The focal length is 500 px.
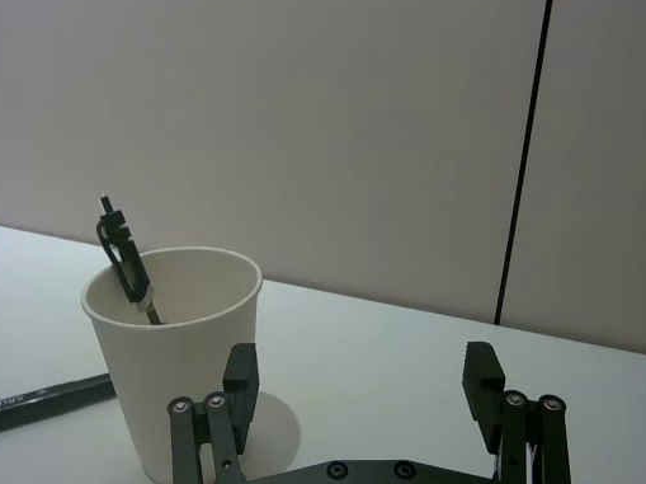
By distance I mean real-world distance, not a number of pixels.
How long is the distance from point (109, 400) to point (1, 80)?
16.47 inches

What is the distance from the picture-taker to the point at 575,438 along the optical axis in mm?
315

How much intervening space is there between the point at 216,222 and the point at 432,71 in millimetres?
262

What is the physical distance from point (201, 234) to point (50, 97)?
0.727 ft

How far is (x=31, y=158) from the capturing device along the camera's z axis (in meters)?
0.588

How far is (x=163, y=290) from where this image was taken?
0.965 ft

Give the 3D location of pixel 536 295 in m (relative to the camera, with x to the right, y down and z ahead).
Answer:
(0.182, 0.046, 0.422)

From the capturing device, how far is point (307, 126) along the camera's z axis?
44.3cm

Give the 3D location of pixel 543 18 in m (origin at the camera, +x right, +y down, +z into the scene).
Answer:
(0.155, -0.156, 0.347)

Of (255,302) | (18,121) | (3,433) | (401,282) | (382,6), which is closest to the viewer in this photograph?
(255,302)

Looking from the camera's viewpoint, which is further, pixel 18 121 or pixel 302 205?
pixel 18 121

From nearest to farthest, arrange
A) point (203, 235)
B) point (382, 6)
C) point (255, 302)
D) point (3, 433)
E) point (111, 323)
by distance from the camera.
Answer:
point (111, 323)
point (255, 302)
point (3, 433)
point (382, 6)
point (203, 235)

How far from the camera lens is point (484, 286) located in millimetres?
437

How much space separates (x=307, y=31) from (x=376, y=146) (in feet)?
0.360

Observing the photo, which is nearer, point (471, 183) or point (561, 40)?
point (561, 40)

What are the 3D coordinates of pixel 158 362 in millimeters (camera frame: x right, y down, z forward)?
(-74, 55, 225)

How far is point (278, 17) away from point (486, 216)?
0.786 feet

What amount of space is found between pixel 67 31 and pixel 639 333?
59.5cm

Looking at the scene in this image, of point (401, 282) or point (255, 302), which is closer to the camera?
point (255, 302)

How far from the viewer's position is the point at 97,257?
569mm

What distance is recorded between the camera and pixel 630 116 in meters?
0.348

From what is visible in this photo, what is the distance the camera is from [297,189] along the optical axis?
0.471 meters

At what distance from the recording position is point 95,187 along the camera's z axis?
567 mm
